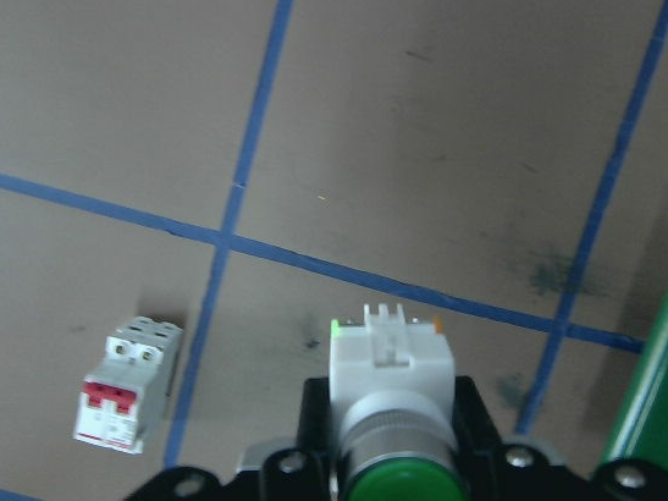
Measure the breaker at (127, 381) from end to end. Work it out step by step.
Actual span ≈ 8.6 cm
Opposite edges: (111, 447), (143, 316)
Span in pixels = sqrt((143 - 111)^2 + (447 - 316)^2) = 135 px
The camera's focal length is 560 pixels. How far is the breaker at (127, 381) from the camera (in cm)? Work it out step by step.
Distance = focal length * actual span / span in pixels = 560 * 8.6 / 135 = 35.7 cm
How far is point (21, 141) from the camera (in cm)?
38.7
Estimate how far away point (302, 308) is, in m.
0.400
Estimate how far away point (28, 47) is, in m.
0.378
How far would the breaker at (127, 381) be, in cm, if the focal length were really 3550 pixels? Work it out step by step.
Distance = focal length * actual span / span in pixels = 3550 * 8.6 / 135 = 226.1 cm
